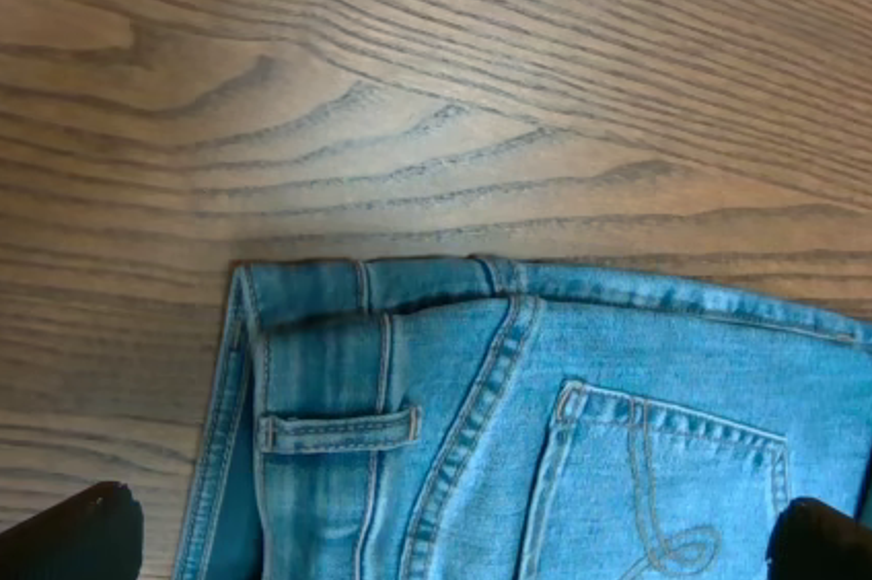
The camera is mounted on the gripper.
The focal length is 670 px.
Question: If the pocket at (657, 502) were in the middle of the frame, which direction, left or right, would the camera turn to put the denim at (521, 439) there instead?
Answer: left

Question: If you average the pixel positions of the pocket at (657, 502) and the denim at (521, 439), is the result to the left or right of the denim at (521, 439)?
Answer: right

